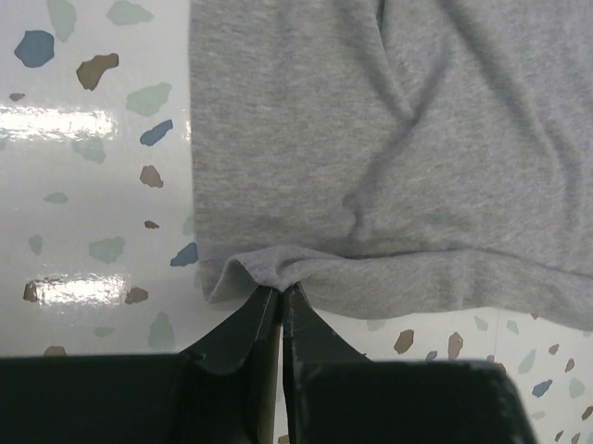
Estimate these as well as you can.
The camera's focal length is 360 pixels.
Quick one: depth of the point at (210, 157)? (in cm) 17.0
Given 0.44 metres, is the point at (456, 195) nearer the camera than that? yes
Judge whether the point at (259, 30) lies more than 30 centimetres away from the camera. no
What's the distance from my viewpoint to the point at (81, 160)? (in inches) 6.0
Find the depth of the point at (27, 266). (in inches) 6.0
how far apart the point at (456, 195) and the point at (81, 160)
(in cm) 19.9
